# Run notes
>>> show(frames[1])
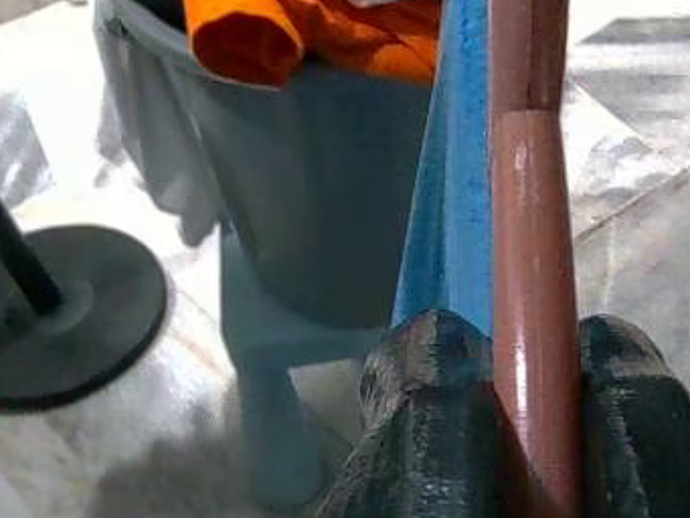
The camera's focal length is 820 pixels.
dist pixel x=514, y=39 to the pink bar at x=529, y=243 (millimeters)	28
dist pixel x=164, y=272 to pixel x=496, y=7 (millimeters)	1137
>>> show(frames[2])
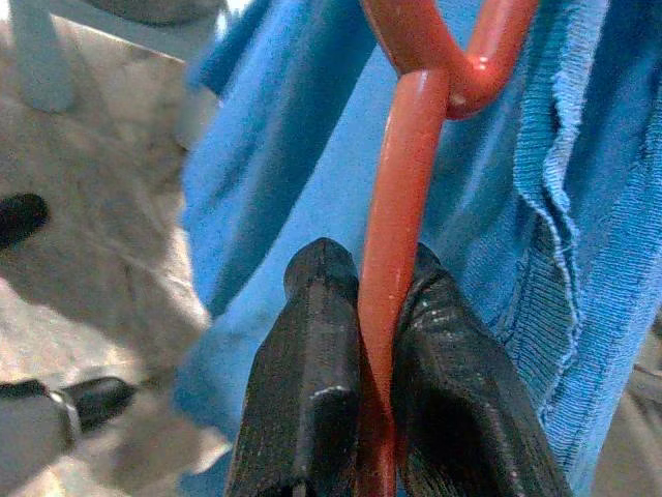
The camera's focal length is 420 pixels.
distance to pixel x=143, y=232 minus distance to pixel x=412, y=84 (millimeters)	698
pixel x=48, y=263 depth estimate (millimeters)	701
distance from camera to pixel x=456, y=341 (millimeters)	62
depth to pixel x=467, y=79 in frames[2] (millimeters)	74
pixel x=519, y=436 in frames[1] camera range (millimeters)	71
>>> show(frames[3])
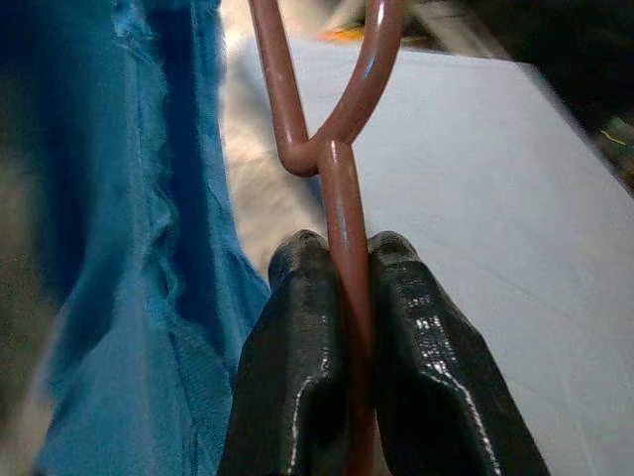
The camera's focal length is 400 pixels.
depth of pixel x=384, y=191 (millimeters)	384
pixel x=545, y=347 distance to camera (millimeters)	401
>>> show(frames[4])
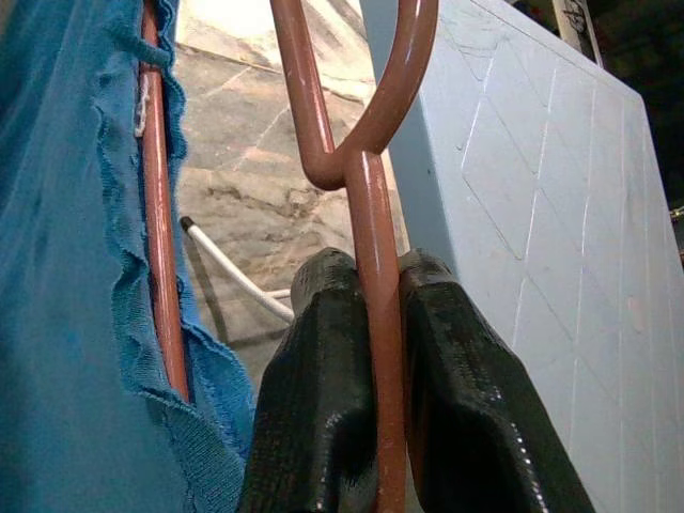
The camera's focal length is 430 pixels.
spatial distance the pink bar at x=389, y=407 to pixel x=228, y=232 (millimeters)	977
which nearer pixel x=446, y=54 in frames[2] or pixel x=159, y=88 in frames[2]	pixel x=446, y=54 in frames[2]
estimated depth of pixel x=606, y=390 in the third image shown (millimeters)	424
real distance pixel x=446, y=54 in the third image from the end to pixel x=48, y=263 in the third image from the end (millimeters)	802
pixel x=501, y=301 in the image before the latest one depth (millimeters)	398
